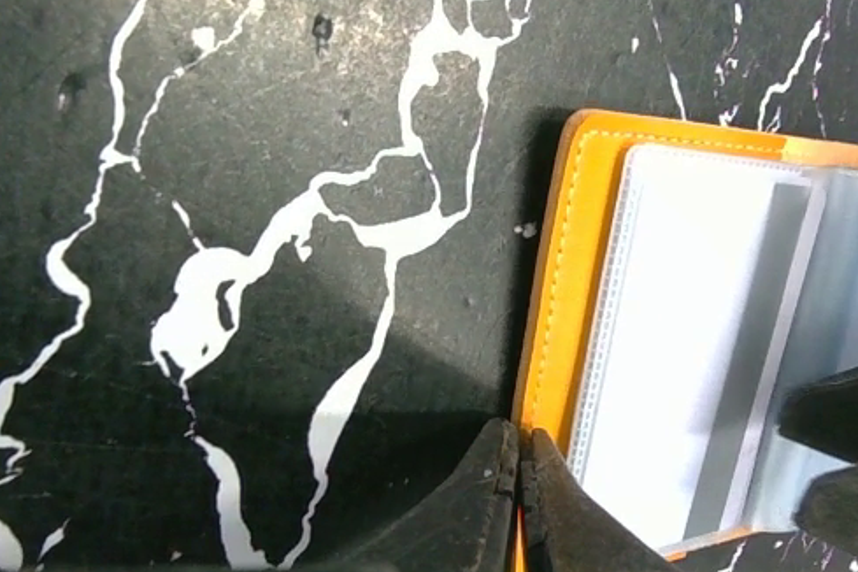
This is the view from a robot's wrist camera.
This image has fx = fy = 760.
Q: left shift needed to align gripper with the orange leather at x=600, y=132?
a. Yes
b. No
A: b. No
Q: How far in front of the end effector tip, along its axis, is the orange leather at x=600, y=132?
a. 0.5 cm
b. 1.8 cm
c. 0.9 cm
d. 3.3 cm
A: d. 3.3 cm
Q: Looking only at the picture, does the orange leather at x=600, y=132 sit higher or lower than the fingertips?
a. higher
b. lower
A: a. higher
